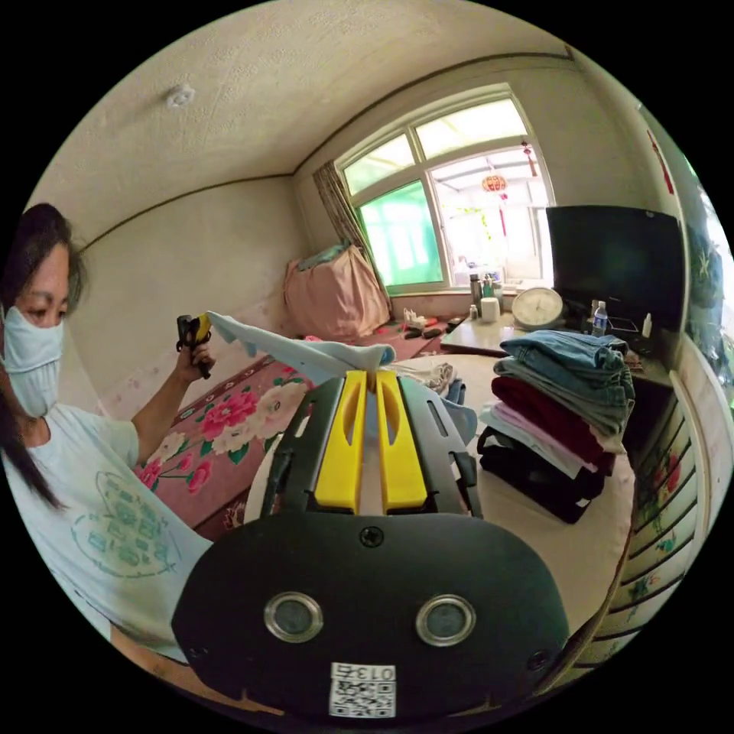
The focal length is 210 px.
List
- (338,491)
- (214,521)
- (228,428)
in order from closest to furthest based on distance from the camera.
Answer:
1. (338,491)
2. (214,521)
3. (228,428)

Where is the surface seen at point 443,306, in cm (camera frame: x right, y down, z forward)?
(68.4, -57.4, 174.2)

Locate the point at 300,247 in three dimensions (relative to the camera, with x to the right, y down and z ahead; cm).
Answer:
(-81.4, -156.1, 232.9)

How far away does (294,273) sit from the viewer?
7.055 ft

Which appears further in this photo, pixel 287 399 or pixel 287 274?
pixel 287 274

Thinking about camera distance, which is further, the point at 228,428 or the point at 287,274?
the point at 287,274

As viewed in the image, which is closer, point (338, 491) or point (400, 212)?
point (338, 491)

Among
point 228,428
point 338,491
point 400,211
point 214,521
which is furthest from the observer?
point 400,211

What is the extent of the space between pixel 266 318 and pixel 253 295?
1.002 feet

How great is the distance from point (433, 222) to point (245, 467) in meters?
2.282

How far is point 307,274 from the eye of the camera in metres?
2.007

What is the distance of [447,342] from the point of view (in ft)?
4.099

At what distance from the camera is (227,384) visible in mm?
2009

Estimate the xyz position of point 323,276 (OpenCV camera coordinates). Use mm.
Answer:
(-404, -918, 1896)

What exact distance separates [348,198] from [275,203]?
1025mm

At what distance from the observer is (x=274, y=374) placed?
1865 millimetres

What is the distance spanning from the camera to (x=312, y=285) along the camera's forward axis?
2020 mm

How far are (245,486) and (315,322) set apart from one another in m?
1.694

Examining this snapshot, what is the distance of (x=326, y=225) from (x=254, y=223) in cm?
85.4

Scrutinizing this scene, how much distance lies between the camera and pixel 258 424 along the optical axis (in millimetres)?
1269

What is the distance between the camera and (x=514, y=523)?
0.399 metres

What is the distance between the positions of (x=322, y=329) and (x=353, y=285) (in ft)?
1.785

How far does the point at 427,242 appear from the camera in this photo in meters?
1.740
